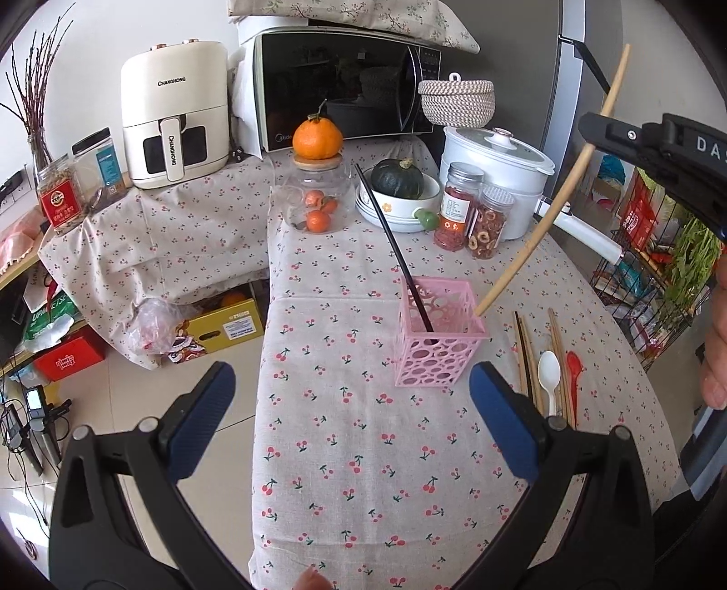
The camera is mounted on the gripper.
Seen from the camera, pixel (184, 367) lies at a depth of 59.7 cm.
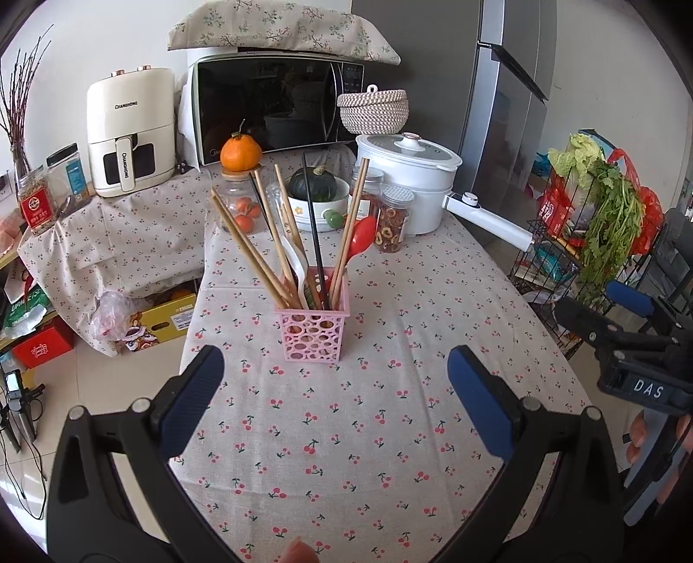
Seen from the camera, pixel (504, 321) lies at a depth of 38.6 cm.
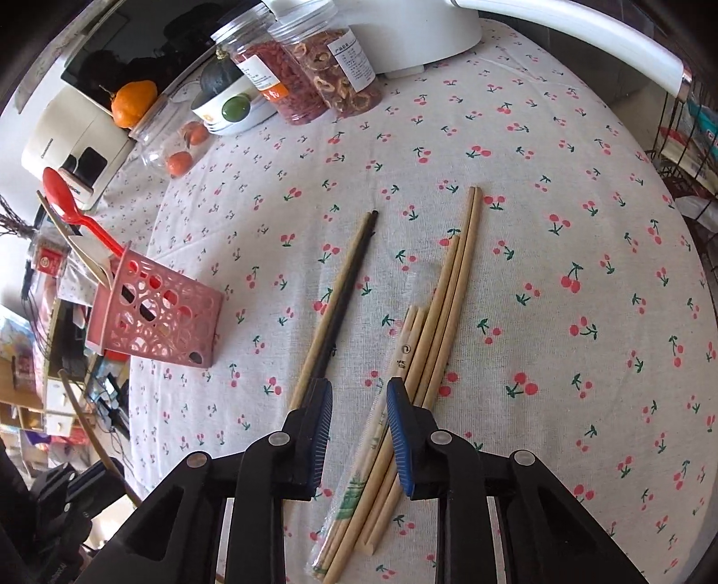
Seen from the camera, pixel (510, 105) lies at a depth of 15.2 cm.
